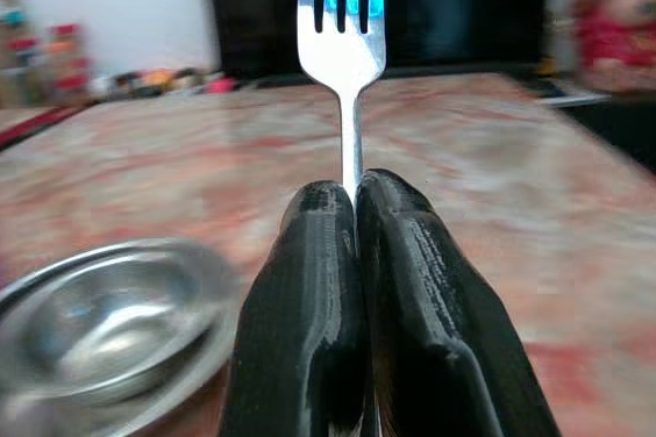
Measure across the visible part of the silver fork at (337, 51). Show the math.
Real span ≈ 2.3 cm
Opposite edges: (298, 51), (385, 51)
Span in the image = 385 - 298 = 87 px
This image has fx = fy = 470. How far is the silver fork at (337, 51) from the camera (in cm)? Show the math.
Distance from the camera = focal length · real span / span in the image = 470 · 2.3 / 87 = 12.4 cm
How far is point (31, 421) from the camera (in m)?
0.228
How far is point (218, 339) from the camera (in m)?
0.243
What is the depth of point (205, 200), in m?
0.512
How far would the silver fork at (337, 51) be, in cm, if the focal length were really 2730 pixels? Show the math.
Distance from the camera = focal length · real span / span in the image = 2730 · 2.3 / 87 = 72.2 cm
